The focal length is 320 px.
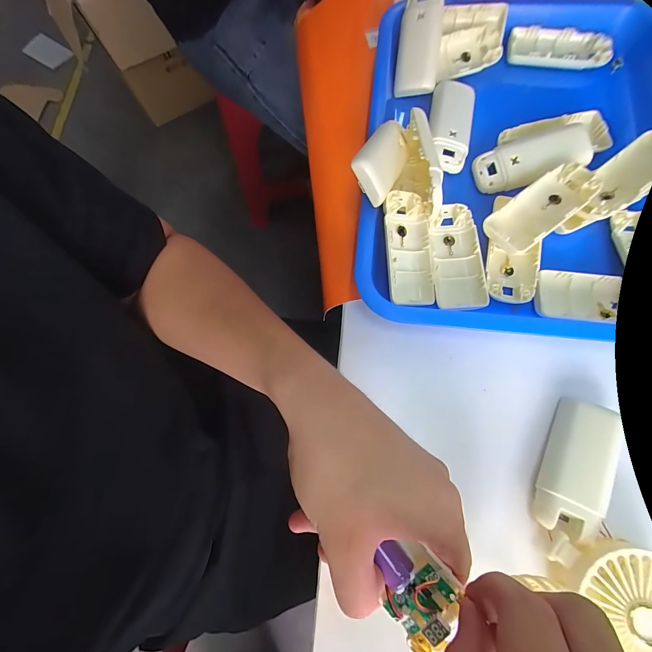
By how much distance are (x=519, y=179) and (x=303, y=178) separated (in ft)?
2.732

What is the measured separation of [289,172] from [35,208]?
0.963 m

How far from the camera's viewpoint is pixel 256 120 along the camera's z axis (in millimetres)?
910

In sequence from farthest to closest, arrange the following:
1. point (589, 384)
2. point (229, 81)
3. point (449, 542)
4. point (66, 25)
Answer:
point (66, 25) > point (229, 81) > point (589, 384) > point (449, 542)

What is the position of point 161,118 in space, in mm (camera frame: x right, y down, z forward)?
(-660, -831, 1271)

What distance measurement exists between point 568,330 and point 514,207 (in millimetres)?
122

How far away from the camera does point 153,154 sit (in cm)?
135.3

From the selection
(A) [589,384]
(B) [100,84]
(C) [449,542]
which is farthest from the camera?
(B) [100,84]

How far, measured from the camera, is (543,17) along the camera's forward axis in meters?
0.365

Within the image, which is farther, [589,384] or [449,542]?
[589,384]

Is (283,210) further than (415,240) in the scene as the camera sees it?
Yes

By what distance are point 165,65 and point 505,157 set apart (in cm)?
132.8

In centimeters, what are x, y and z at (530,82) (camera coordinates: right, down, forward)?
(24.1, -28.7, 37.4)

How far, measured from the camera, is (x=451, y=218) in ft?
1.040

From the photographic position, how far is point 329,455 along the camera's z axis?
0.161m

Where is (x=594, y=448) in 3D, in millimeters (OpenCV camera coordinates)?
(208, 95, 246)

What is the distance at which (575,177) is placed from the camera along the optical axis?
0.298 metres

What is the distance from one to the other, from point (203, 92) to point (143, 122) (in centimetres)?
37.2

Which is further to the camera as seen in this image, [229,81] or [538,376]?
[229,81]

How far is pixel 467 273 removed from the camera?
0.301 metres

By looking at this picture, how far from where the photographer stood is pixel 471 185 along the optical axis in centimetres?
34.5

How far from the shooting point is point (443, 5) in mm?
338

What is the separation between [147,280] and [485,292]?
0.293 metres
